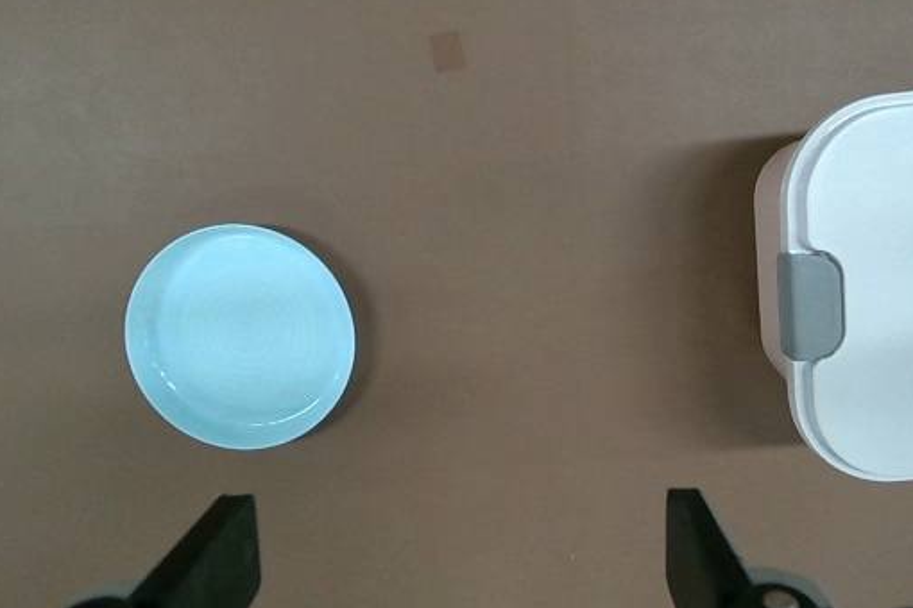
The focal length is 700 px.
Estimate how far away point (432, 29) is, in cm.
54.3
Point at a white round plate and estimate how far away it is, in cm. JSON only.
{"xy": [240, 324], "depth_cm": 56.7}
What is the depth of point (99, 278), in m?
0.570
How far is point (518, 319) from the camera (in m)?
0.570
